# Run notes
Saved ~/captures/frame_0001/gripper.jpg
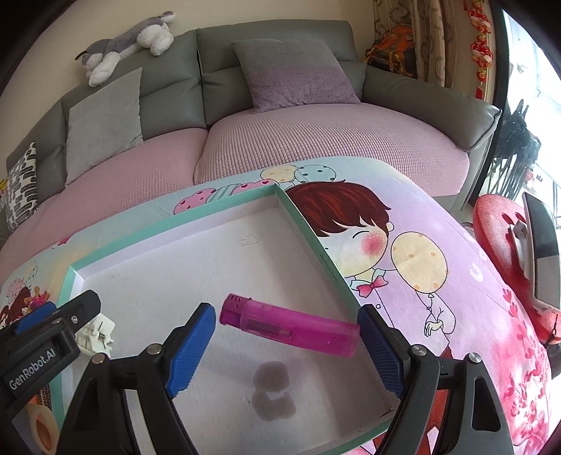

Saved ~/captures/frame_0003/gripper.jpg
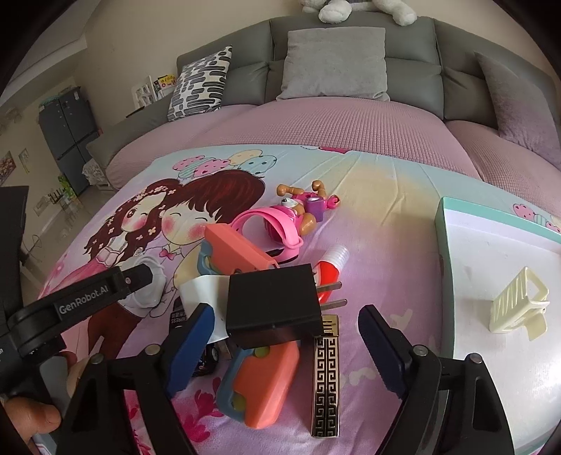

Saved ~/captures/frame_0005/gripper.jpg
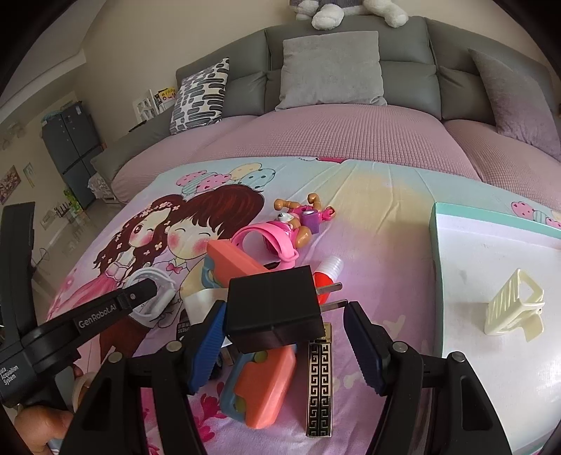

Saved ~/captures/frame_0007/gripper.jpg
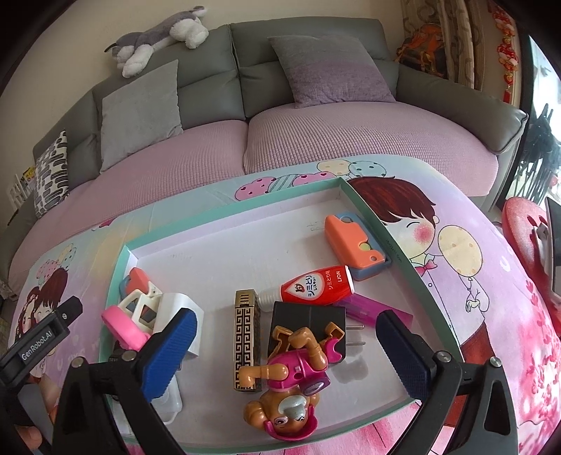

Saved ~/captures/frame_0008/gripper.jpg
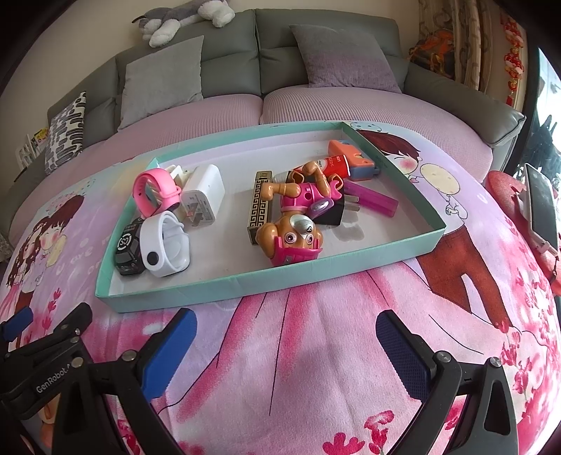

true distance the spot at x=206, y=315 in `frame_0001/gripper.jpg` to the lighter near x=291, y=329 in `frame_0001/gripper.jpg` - 0.04 m
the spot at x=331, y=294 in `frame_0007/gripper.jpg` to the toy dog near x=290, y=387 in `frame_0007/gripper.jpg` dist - 0.07 m
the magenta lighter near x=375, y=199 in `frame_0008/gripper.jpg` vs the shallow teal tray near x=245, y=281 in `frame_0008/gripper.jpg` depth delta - 0.06 m
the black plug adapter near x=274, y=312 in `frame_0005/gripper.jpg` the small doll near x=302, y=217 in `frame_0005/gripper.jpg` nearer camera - the black plug adapter
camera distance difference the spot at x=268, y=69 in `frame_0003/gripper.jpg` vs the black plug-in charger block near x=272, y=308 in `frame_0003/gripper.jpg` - 0.66 m
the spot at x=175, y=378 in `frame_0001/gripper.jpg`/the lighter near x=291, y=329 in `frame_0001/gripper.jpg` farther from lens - the lighter near x=291, y=329 in `frame_0001/gripper.jpg`
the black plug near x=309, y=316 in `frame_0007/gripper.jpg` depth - 0.14 m
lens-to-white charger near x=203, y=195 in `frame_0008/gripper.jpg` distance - 0.17 m
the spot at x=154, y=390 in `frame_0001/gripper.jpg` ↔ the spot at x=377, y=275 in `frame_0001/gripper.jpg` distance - 0.17 m
